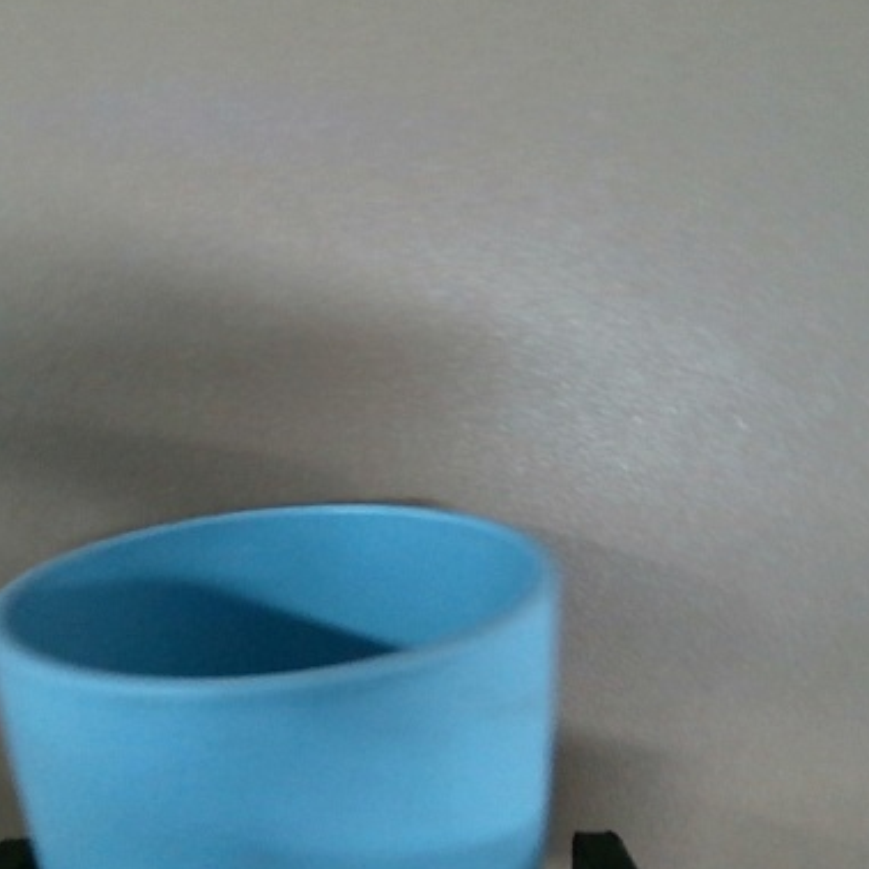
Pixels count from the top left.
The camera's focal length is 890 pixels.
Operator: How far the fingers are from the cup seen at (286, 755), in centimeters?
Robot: 7.1 centimeters
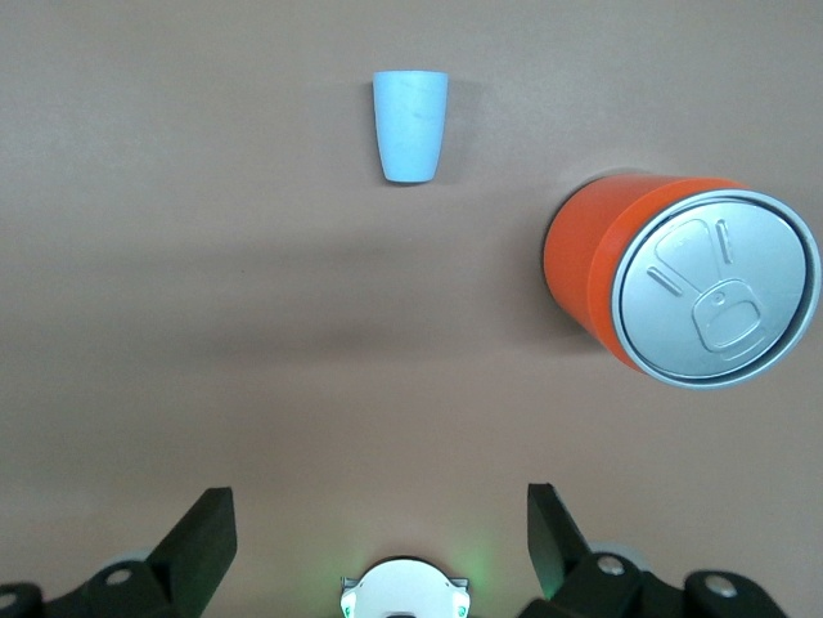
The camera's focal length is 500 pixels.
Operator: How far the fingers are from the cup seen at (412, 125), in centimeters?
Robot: 41.4 centimeters
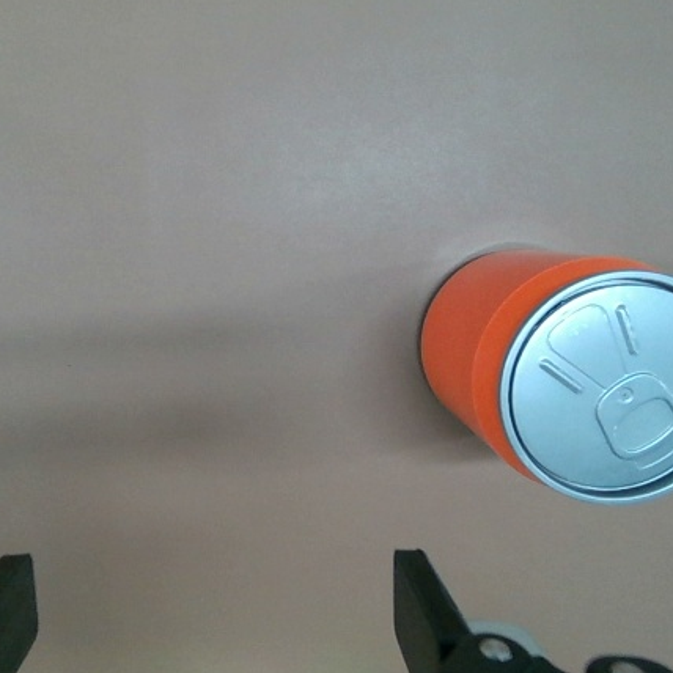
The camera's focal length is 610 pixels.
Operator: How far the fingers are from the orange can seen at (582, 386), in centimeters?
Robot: 34.6 centimeters
